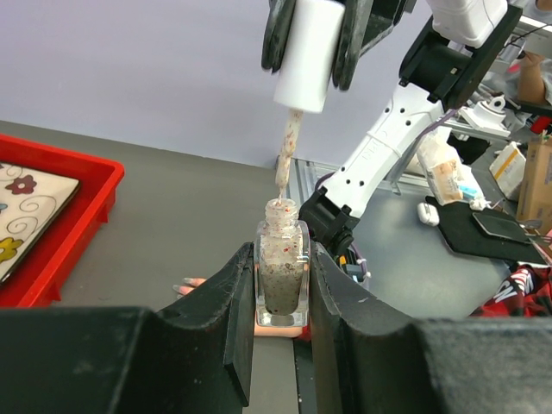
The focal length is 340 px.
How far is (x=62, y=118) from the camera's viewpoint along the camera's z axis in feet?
2.329

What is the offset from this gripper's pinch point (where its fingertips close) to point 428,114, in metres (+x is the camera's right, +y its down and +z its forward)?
(0.194, -0.142, 0.292)

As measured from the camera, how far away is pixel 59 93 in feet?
2.217

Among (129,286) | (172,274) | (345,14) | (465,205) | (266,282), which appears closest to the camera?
(345,14)

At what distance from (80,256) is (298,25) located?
51.3 cm

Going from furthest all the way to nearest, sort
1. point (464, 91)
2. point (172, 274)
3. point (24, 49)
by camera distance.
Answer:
point (24, 49) → point (172, 274) → point (464, 91)

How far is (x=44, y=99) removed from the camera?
2.238 ft

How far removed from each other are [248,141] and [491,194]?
2.628 meters

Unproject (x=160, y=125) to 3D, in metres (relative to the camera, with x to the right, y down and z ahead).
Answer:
(-0.261, -0.179, 0.732)

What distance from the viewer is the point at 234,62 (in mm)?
655

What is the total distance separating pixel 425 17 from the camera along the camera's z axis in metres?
0.631

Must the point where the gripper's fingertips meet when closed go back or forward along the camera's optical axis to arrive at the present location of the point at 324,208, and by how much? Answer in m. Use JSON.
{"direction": "forward", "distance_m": 0.348}

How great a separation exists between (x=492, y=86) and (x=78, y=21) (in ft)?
4.448

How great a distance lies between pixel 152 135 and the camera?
2.446ft

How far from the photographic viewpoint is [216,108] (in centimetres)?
71.3

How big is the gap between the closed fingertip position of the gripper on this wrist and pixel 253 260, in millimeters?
28

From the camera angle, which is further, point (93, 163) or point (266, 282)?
point (93, 163)

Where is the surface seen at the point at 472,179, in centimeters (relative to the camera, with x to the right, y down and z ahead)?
(51.8, -7.5, 90.4)

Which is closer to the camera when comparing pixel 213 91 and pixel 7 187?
pixel 7 187

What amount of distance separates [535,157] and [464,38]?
2.582 meters

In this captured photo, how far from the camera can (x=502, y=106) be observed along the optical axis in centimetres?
126.5

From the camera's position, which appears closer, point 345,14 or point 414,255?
point 345,14

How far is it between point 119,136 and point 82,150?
9.5cm

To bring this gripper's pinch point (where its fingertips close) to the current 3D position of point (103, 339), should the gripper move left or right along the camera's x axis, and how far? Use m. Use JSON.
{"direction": "left", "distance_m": 0.018}

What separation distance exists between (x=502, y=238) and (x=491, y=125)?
2.219 feet

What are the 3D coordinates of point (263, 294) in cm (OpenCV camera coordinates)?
(-0.6, 3.2, 12.3)

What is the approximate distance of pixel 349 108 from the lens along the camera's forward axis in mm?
746
